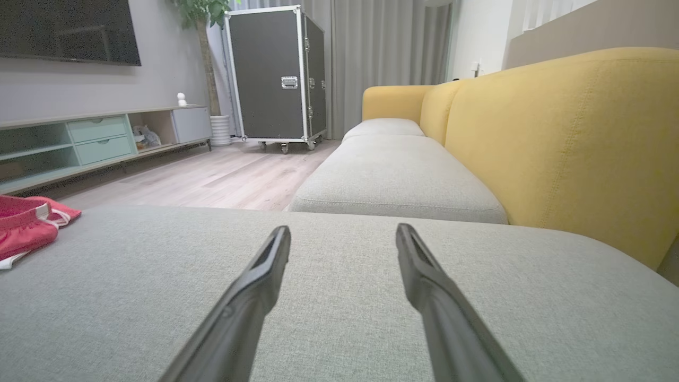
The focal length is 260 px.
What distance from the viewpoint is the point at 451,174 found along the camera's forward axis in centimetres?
78.5

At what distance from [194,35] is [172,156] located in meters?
1.526

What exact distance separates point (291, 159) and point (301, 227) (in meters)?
2.221

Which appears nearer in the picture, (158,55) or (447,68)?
(158,55)

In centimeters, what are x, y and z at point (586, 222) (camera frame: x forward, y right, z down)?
(52.5, 51.3, 2.2)

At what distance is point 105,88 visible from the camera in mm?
2117

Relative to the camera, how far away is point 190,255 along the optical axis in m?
0.344

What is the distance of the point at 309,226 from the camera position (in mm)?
429

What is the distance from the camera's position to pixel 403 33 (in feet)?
10.373

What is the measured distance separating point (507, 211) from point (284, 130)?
2427 mm

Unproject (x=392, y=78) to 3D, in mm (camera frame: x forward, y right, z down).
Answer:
(3359, 678, -1732)

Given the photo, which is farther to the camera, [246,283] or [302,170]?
[302,170]

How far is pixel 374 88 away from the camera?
2740 mm

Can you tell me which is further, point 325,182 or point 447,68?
point 447,68

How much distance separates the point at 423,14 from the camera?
10.024 feet

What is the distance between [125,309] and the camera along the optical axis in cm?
26.1

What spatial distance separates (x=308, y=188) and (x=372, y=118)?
90.21 inches

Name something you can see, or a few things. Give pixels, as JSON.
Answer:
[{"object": "garment", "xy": [26, 225]}]
